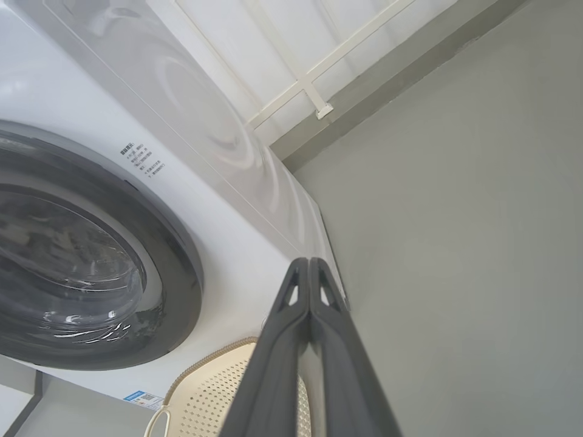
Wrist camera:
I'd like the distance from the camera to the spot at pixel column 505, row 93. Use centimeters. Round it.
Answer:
67 centimeters
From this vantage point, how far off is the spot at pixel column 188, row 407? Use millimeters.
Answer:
588 millimeters
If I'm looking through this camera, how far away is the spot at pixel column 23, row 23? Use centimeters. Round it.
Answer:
27 centimeters
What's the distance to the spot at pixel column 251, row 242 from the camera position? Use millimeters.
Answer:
444 millimeters
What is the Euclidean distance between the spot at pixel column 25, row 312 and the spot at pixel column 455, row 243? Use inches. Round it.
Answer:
30 inches
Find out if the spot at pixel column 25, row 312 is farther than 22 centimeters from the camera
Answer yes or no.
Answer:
Yes
